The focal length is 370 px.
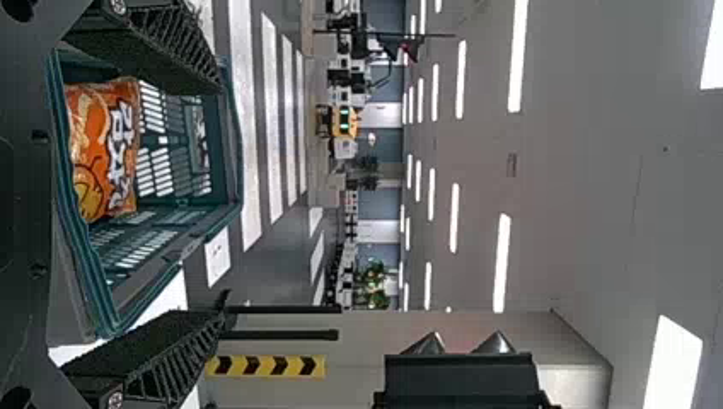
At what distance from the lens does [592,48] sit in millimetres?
2641

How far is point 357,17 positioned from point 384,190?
542.4 cm

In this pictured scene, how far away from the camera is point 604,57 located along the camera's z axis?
2.510m

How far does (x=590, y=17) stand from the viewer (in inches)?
104.91

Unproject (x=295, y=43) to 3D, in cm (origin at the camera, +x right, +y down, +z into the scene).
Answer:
(-97.0, -235.8, 544.1)

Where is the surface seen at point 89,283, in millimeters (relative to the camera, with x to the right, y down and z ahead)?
(-174, 52, 234)

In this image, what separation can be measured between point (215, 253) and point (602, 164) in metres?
2.759

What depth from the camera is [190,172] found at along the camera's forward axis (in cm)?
50.2

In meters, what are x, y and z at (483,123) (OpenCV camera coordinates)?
(1.682, -1.097, 5.097)

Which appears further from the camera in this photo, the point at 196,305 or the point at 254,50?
the point at 254,50

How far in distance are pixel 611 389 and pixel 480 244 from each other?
2824 mm

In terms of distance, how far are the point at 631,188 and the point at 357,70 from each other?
8027 millimetres

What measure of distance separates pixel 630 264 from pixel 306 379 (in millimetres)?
2192

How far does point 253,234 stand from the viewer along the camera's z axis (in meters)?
3.483

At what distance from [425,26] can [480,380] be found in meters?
8.846

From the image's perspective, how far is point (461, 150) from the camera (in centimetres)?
623.7

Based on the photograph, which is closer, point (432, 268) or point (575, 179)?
point (575, 179)

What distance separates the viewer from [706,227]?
1737mm

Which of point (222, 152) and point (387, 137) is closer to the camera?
point (222, 152)

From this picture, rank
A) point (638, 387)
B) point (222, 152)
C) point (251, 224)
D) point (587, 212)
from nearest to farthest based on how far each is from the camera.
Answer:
point (222, 152) < point (638, 387) < point (587, 212) < point (251, 224)

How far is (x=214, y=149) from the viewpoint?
489mm

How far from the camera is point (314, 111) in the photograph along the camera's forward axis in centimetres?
681.0

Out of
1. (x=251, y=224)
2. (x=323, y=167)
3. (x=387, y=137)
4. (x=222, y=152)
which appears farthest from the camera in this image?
(x=387, y=137)
